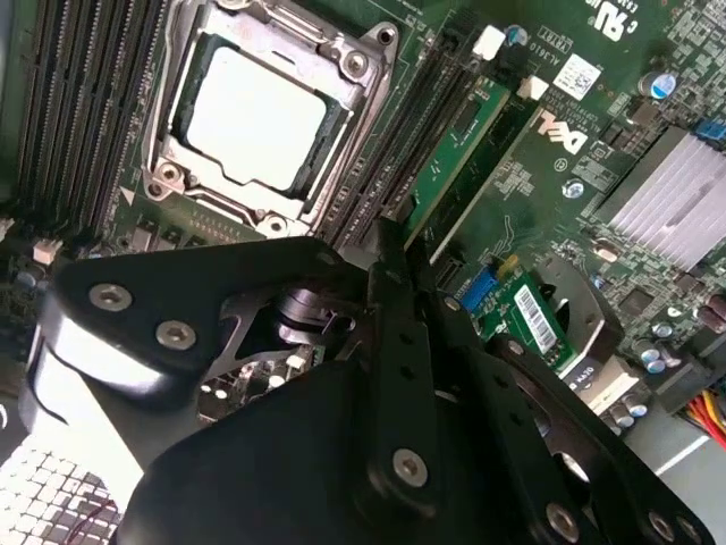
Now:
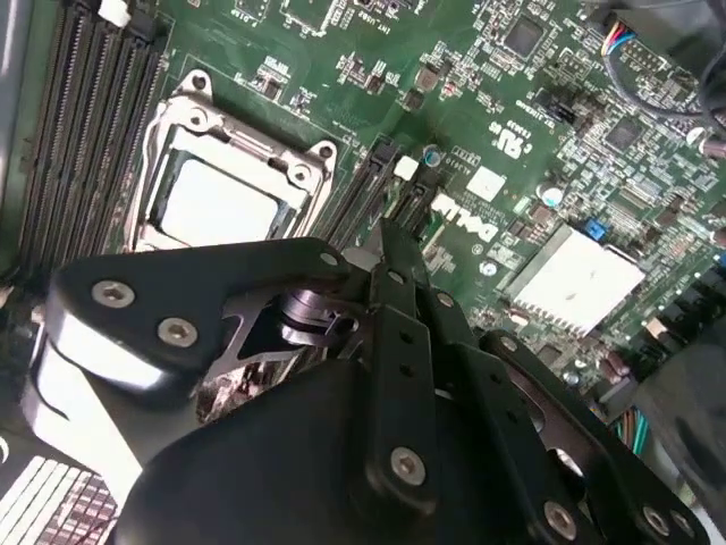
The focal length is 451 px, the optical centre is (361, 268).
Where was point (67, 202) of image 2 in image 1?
[75, 114]
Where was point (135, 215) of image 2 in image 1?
[154, 128]
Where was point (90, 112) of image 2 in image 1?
out of view
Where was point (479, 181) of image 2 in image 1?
[568, 73]
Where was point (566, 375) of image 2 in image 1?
[656, 326]
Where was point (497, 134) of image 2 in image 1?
[595, 8]
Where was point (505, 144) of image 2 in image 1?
[604, 22]
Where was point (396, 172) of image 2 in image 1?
[476, 49]
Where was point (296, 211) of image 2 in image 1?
[348, 115]
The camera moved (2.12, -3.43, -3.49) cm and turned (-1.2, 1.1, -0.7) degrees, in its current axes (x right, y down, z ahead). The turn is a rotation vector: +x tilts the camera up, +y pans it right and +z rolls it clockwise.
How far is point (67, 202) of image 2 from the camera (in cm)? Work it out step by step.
In image 1: (75, 114)
Lens distortion: small
With the camera's turn undone = (75, 114) rotated by (1.2, -1.1, 0.7) degrees = (62, 98)
Disparity in y = 98 - 202 = -104 px
Pixels from centre = 98 - 268 = -170 px
Depth = (focal length · move down - pixels from centre · move ahead) / disparity = (451 · (-3.43) - (-170) · (-3.49)) / (-104) = (-1546.93 - 593.3) / (-104) = -2140.23 / (-104) = 20.6 cm
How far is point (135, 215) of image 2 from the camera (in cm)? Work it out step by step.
In image 1: (154, 128)
Lens distortion: small
With the camera's turn undone = (154, 128) rotated by (1.2, -1.1, 0.7) degrees = (144, 114)
Disparity in y = 114 - 215 = -101 px
Pixels from centre = 114 - 268 = -154 px
Depth = (focal length · move down - pixels from centre · move ahead) / disparity = (451 · (-3.43) - (-154) · (-3.49)) / (-101) = (-1546.93 - 537.46) / (-101) = -2084.39 / (-101) = 20.6 cm
